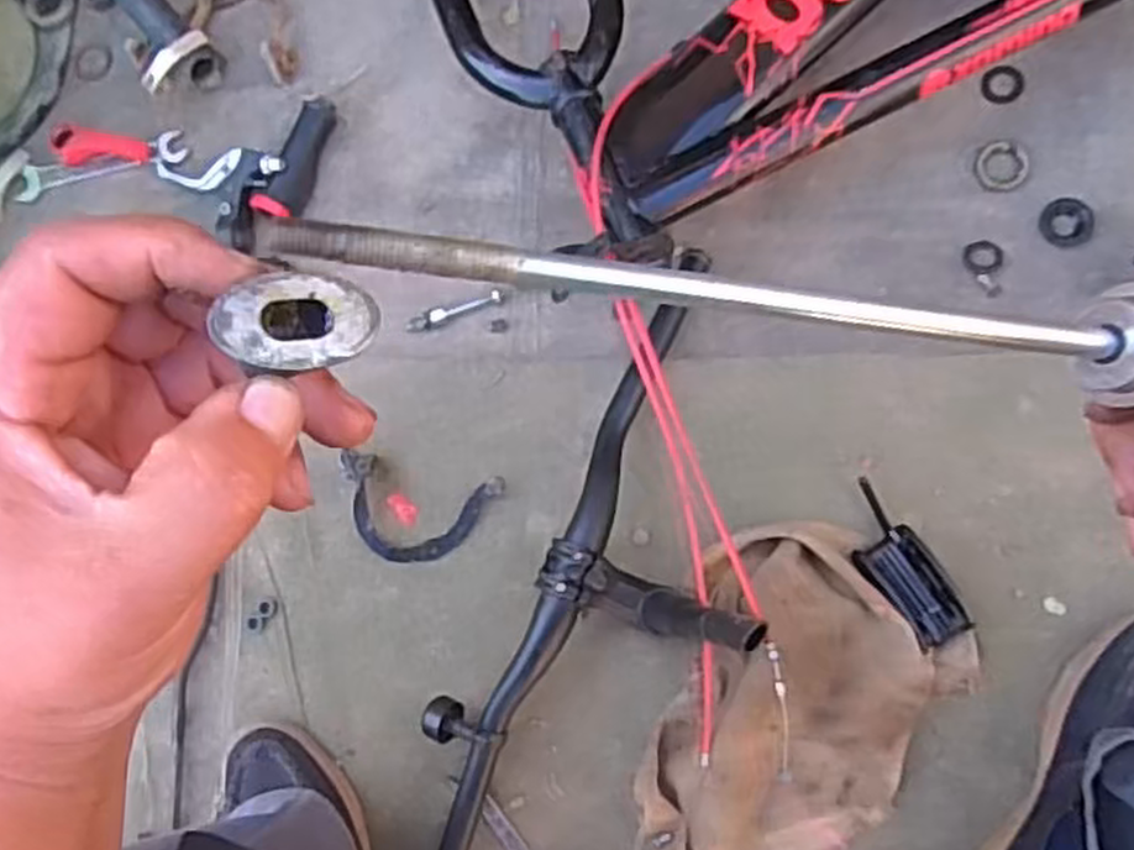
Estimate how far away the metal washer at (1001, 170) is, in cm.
73.9
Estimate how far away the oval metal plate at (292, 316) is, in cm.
21.4
